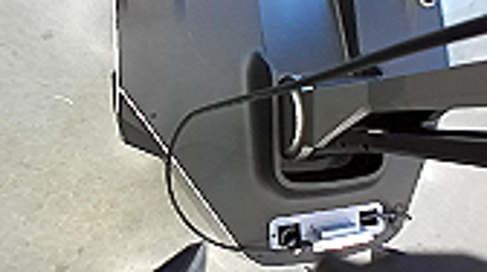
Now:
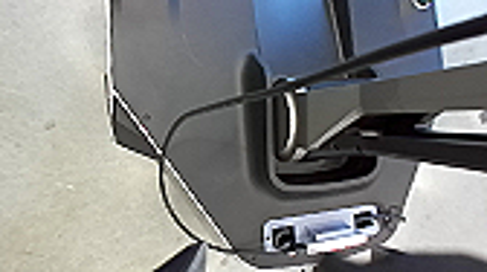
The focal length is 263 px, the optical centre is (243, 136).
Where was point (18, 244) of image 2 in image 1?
[16, 196]
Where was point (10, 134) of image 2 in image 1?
[14, 84]
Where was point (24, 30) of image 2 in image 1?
out of view
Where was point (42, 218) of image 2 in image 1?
[41, 171]
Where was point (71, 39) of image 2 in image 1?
out of view
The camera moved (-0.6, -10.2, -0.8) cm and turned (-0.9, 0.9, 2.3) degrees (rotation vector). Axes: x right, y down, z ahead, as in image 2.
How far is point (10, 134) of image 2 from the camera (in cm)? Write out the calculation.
Match in image 1: (14, 84)
Lens distortion: small
Without the rotation = (14, 84) rotated by (0.9, -0.9, -2.3) degrees = (4, 88)
Disparity in y = 88 - 134 = -46 px
Pixels from centre = 88 - 136 = -48 px
Depth = (focal length * move down - pixels from centre * move ahead) / disparity = (263 * (-10.2) - (-48) * (-0.8)) / (-46) = (-2682.6 - 38.4) / (-46) = -2721 / (-46) = 59.2 cm
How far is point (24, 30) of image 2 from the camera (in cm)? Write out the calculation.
Match in image 1: out of view, so can't triangulate
Depth ~ 58.2 cm
